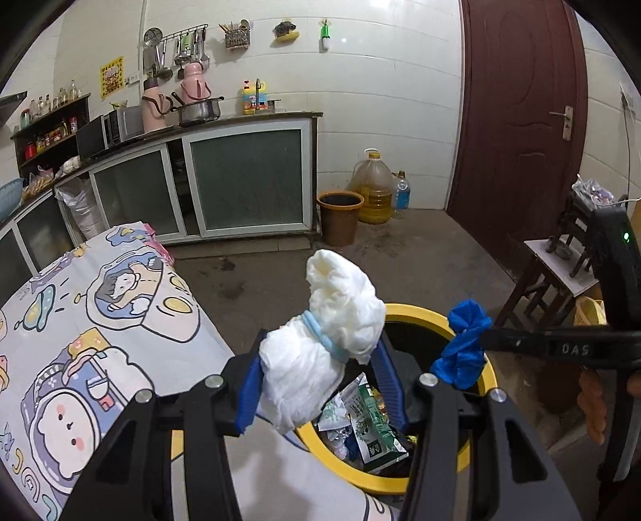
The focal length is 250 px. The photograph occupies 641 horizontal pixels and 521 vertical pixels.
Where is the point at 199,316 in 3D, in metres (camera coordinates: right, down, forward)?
(-0.187, 0.067, 0.344)

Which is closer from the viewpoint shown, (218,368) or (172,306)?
(218,368)

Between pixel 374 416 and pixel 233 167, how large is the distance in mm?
1137

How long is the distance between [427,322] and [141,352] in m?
0.399

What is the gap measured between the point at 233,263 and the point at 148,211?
61.8cm

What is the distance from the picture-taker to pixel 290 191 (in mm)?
1167

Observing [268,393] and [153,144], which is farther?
[153,144]

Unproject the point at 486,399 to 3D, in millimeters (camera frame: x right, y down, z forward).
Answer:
(57, 43, 62)

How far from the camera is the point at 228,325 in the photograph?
955 millimetres

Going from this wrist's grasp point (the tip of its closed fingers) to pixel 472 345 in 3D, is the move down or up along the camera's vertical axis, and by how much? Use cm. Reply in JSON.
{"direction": "down", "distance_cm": 3.0}

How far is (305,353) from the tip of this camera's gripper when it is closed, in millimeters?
36

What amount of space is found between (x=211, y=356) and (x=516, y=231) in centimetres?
160.8

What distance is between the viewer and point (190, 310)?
1.096 feet

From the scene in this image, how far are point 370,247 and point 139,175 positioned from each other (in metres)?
1.406

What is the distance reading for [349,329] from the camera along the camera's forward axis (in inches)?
3.61

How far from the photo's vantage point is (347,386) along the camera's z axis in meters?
0.406

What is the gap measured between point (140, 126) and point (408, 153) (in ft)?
6.400

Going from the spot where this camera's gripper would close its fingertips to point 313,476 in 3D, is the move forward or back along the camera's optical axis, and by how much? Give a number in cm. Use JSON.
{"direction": "forward", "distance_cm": 2.2}

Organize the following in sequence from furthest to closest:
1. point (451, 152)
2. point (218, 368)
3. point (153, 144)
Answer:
1. point (451, 152)
2. point (153, 144)
3. point (218, 368)

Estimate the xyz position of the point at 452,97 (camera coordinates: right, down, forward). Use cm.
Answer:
(101.2, -133.9, 131.8)

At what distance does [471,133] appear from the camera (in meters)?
1.341

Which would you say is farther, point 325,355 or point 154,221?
point 154,221

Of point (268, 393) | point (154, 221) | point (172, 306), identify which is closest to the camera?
point (268, 393)

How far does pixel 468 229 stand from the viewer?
1.615 metres

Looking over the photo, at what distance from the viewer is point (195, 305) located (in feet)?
1.236

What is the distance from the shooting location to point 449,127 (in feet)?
4.844

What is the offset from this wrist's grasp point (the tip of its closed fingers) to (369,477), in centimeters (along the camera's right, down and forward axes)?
(4.8, 16.8, 4.6)
